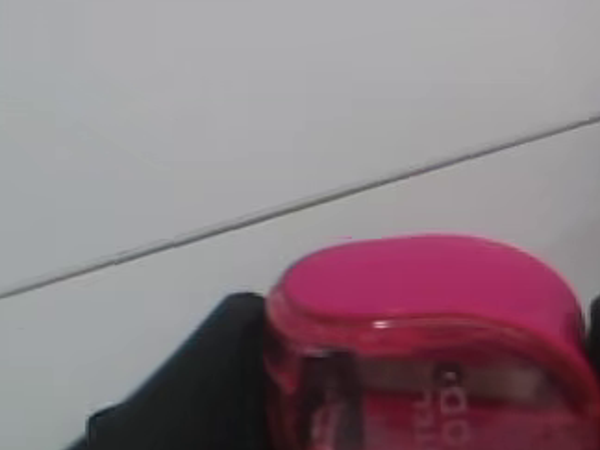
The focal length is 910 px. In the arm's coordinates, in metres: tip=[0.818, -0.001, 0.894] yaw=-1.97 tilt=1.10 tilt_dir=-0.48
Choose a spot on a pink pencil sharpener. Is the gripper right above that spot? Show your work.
Pink pencil sharpener: at (430, 382)
Going straight down, the gripper lands at: (429, 359)
Gap right in the picture ~ -0.002 m
Gap up in the picture ~ -0.011 m
Picture right, in the arm's axes = (cos(yaw), sin(yaw)) = (cos(-1.97), sin(-1.97)) = (-0.389, -0.921)
Picture up, in the arm's axes = (-sin(yaw), cos(yaw)) = (0.921, -0.389)
Move = gap right * picture right + gap up * picture up = -0.002 * (-0.389, -0.921) + (-0.011) * (0.921, -0.389) = (-0.009, 0.006) m
Goal = tip + move = (0.818, -0.001) + (-0.009, 0.006) = (0.809, 0.005) m
Distance to move = sqrt((-0.009)**2 + 0.006**2) = 0.011 m
Lined up (within 0.02 m)? 0.011 < 0.02, so yes
